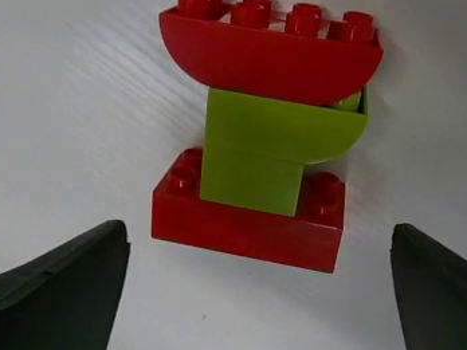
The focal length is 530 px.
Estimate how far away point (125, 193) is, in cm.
21.1
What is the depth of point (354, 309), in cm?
21.9
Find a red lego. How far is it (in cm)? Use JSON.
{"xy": [297, 63], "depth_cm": 14.7}
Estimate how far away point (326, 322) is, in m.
0.224
